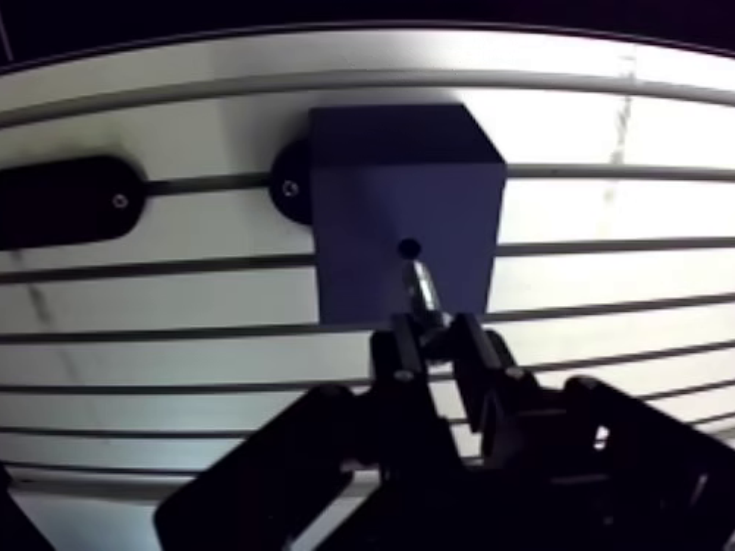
Say the depth of pixel (69,142).
Answer:
I'd estimate 0.252 m.
Say the depth of pixel (286,134).
Answer:
I'd estimate 0.264 m.
Say the depth of pixel (465,69).
Answer:
I'd estimate 0.256 m.
Say the depth of pixel (569,158).
Answer:
I'd estimate 0.283 m.
